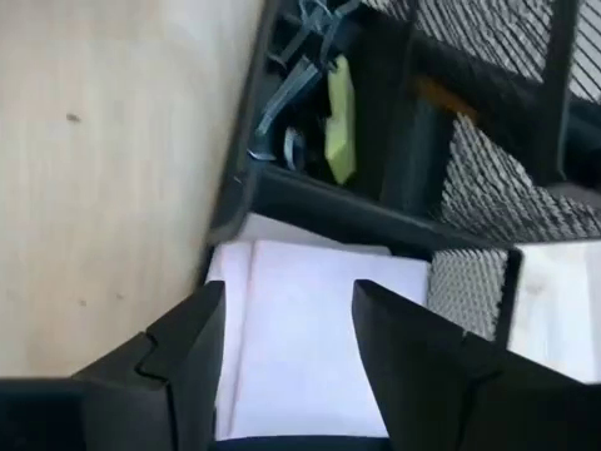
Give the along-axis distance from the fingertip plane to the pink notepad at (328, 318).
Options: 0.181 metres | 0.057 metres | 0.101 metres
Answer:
0.057 metres
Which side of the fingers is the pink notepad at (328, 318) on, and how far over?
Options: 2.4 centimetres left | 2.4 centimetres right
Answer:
2.4 centimetres right
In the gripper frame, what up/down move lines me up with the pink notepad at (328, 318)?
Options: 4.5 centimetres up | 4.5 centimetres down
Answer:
4.5 centimetres down
